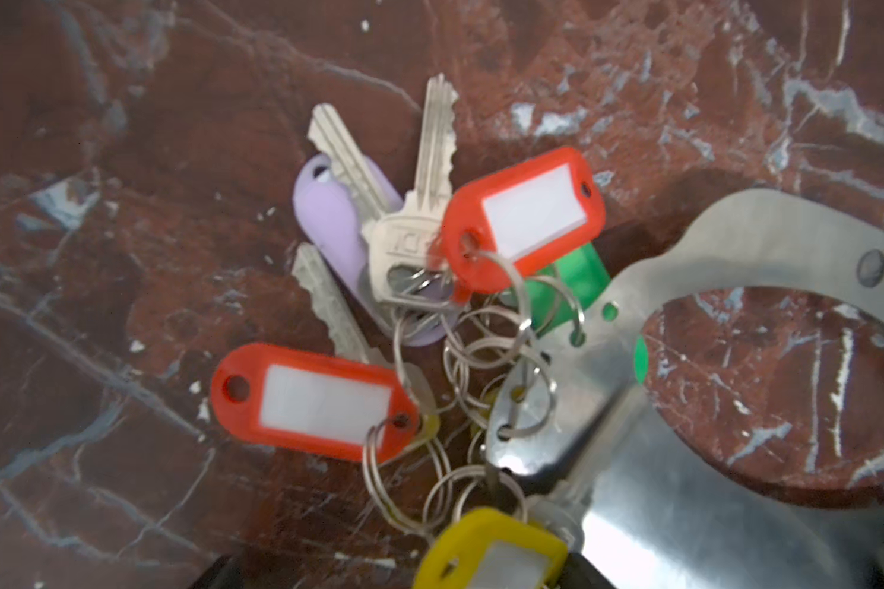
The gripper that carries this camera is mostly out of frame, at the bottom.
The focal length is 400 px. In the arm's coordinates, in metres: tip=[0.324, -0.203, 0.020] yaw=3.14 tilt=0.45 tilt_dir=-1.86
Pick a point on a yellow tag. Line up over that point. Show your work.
Yellow tag: at (491, 564)
Where the gripper would land: (391, 559)
Error right in the picture ≈ 0.015 m
Error up in the picture ≈ 0.014 m
Picture right, in the arm's axes = (cos(yaw), sin(yaw)) = (cos(3.14), sin(3.14)) = (-1.000, 0.002)
Picture up, in the arm's axes = (-sin(yaw), cos(yaw)) = (-0.002, -1.000)
Move = error right × picture right + error up × picture up = 0.015 × (-1.000, 0.002) + 0.014 × (-0.002, -1.000) = (-0.015, -0.014) m
Goal = tip + move = (0.324, -0.203) + (-0.015, -0.014) = (0.309, -0.217) m
Distance to move = √((-0.015)² + (-0.014)²) = 0.021 m
Lined up already (within 0.02 m)? 0.021 ≥ 0.02, so no
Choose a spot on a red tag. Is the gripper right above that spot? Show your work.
Red tag: at (289, 399)
Where the gripper would land: (391, 559)
Error right in the picture ≈ -0.025 m
Error up in the picture ≈ 0.040 m
Picture right, in the arm's axes = (cos(yaw), sin(yaw)) = (cos(3.14), sin(3.14)) = (-1.000, 0.002)
Picture up, in the arm's axes = (-sin(yaw), cos(yaw)) = (-0.002, -1.000)
Move = error right × picture right + error up × picture up = -0.025 × (-1.000, 0.002) + 0.040 × (-0.002, -1.000) = (0.025, -0.040) m
Goal = tip + move = (0.324, -0.203) + (0.025, -0.040) = (0.349, -0.243) m
Distance to move = √(0.025² + (-0.040)²) = 0.047 m
Lined up (within 0.02 m)? 0.047 ≥ 0.02, so no
